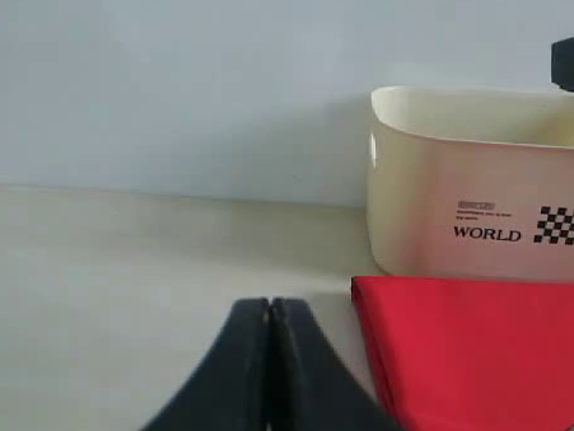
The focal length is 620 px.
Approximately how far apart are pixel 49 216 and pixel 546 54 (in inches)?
21.16

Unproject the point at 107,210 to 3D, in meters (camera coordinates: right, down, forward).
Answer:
(-0.194, -0.006, 0.675)

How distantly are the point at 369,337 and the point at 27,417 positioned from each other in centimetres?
24.2

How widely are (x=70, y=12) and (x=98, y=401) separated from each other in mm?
401

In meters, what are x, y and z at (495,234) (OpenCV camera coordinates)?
(0.177, 0.016, 0.543)

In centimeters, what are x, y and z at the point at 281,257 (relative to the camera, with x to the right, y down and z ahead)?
(-0.5, 4.0, 60.9)

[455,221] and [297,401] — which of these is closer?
[297,401]

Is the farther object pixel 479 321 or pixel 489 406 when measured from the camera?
pixel 479 321

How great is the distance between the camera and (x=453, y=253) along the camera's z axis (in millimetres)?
552

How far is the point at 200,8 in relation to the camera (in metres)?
0.622

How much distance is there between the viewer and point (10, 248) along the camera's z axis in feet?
1.929

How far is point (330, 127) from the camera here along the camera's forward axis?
2.238 feet

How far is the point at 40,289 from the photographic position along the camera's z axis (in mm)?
530

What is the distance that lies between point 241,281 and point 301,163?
0.189m

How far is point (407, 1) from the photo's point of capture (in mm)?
617

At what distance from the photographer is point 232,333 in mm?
100

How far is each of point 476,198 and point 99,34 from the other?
0.407 m

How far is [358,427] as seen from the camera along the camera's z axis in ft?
0.250

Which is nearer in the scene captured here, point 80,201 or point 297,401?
point 297,401

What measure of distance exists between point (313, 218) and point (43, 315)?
308mm

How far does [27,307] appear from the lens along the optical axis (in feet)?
1.659

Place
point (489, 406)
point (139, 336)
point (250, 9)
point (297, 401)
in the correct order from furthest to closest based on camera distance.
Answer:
point (250, 9) > point (139, 336) > point (489, 406) > point (297, 401)

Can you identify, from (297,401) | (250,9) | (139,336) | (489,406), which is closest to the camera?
(297,401)
